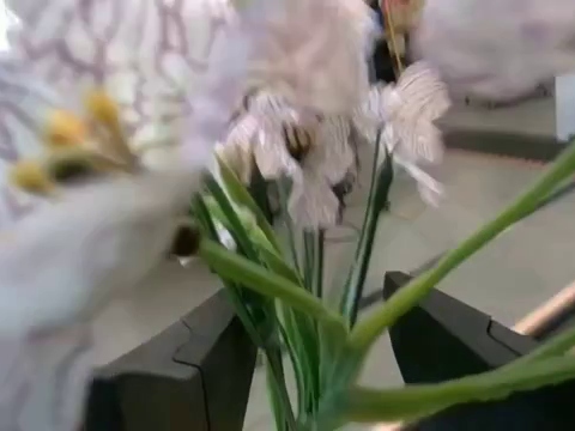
How long would a straight line from the surface at (532, 113) to the surface at (550, 123) be, in meters?
0.38 metres

Is the surface at (560, 123) less than 1 metre out from the lens?
No

Depth estimate for the surface at (436, 219), please. (in meters)
2.28 metres

How far away from the viewer does the surface at (519, 122) sit, in meters?
3.38 metres

Is the surface at (454, 182) nearer the camera than the surface at (550, 123) is?
Yes

